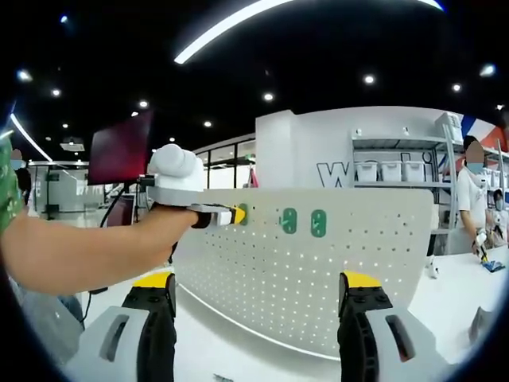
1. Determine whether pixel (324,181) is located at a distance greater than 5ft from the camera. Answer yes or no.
yes
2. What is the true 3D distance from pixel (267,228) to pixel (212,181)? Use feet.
The actual distance between pixel (267,228) and pixel (212,181) is close to 15.1ft.
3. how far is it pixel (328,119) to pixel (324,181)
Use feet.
Straight-line distance, pixel (328,119) to pixel (324,181): 3.5ft.
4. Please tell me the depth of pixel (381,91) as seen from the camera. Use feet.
The distance from the camera to pixel (381,91) is 6.0ft.
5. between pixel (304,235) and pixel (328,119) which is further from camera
Of pixel (304,235) and pixel (328,119), the one farther from the camera is pixel (328,119).
